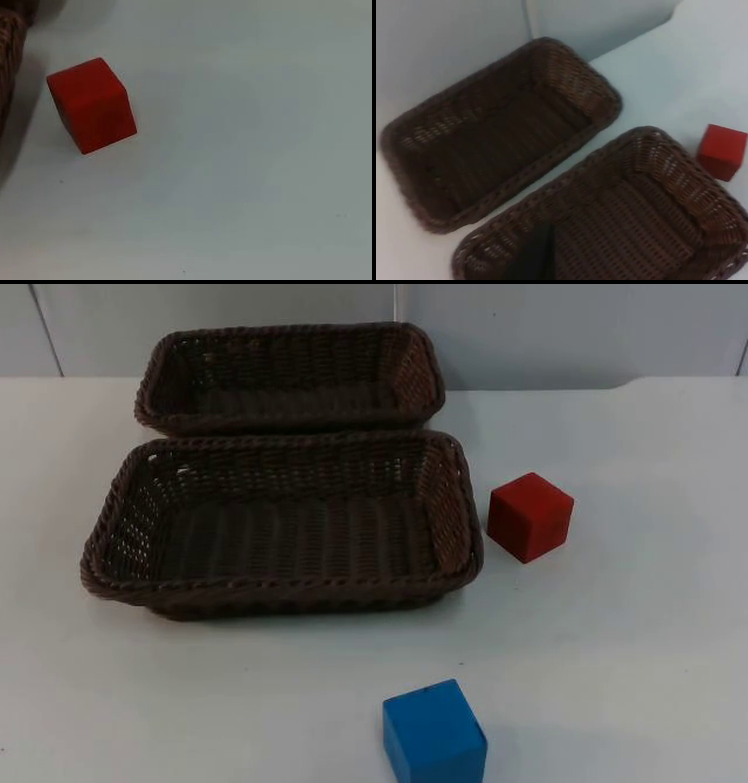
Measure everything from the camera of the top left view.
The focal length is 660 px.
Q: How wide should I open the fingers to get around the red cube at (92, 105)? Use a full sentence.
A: The true width of the red cube at (92, 105) is 5.8 centimeters.
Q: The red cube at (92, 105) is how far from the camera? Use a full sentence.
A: Relative to the camera, the red cube at (92, 105) sits at a depth of 51.5 centimeters.
